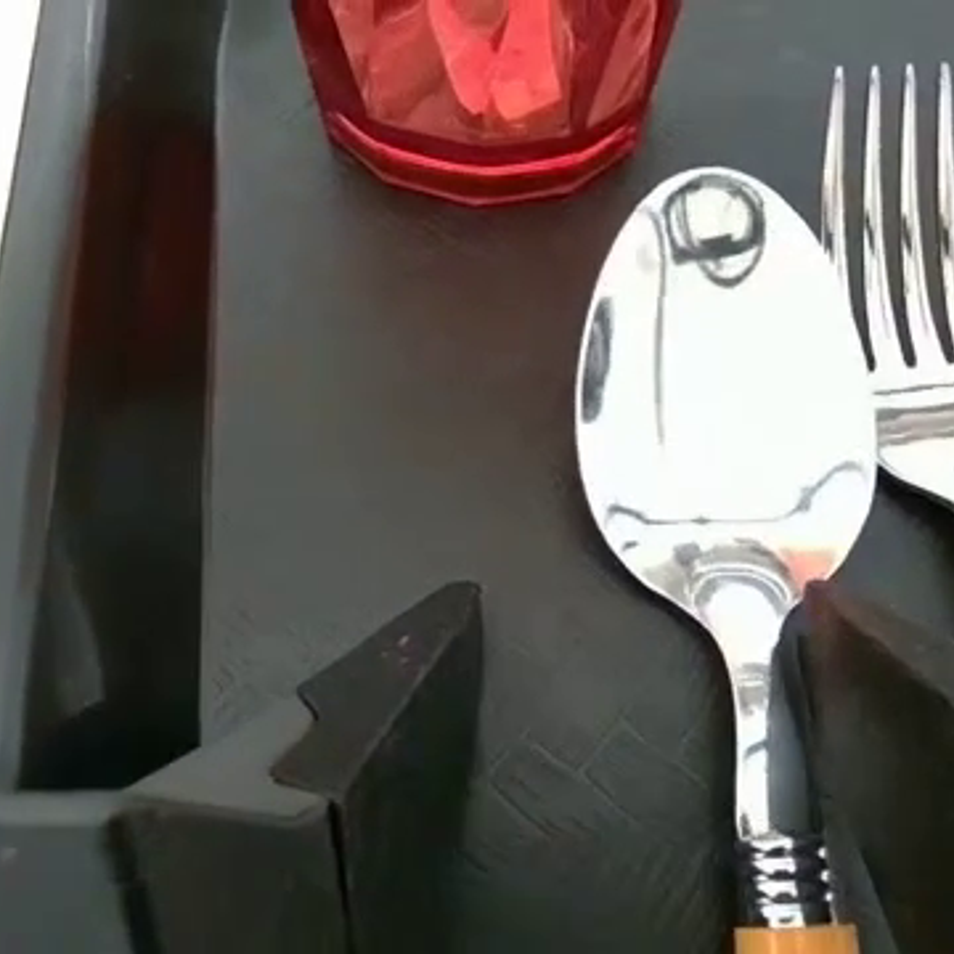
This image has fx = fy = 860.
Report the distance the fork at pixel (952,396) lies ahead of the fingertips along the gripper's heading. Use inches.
About 1.3 inches, forward only.
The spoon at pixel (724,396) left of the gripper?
No.
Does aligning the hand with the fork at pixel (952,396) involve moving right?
Yes.
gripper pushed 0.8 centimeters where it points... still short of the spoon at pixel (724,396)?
Yes.
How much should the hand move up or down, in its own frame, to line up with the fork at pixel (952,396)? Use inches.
Shift 0.9 inches up.
